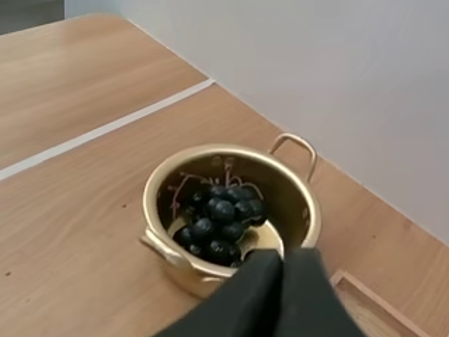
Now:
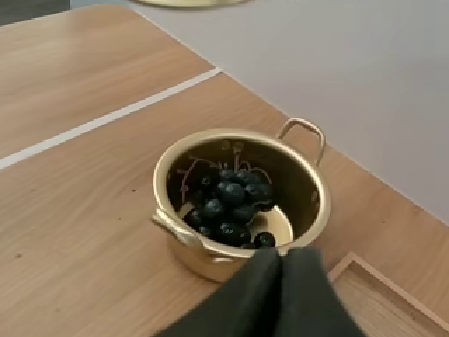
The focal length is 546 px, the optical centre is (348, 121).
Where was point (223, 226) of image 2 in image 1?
[213, 244]
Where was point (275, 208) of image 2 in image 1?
[266, 223]
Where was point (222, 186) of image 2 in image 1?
[212, 203]
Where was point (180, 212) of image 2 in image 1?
[170, 230]
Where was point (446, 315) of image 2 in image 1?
[435, 332]
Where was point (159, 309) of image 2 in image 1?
[147, 328]
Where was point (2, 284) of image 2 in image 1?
out of view
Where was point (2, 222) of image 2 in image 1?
out of view
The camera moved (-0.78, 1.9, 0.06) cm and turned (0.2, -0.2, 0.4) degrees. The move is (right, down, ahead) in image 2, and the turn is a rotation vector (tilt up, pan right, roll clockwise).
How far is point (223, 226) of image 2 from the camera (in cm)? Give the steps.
Same point in image 1: (213, 244)
Lens distortion: small
With the camera's turn undone = (213, 244) rotated by (-0.2, 0.2, -0.4) degrees = (216, 247)
Disparity in y = 247 - 226 = 21 px
Pixels from centre = 247 - 121 = 126 px
Depth = (focal length · move down - pixels from centre · move ahead) / disparity = (546 · 1.9 - 126 · 0.06) / 21 = (1037.4 - 7.56) / 21 = 1029.84 / 21 = 49.0 cm
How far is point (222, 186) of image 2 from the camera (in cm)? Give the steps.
Same point in image 1: (212, 203)
Lens distortion: small
With the camera's turn undone = (212, 203) rotated by (-0.2, 0.2, -0.4) degrees = (215, 206)
Disparity in y = 206 - 186 = 20 px
Pixels from centre = 206 - 121 = 85 px
Depth = (focal length · move down - pixels from centre · move ahead) / disparity = (546 · 1.9 - 85 · 0.06) / 20 = (1037.4 - 5.1) / 20 = 1032.3 / 20 = 51.6 cm
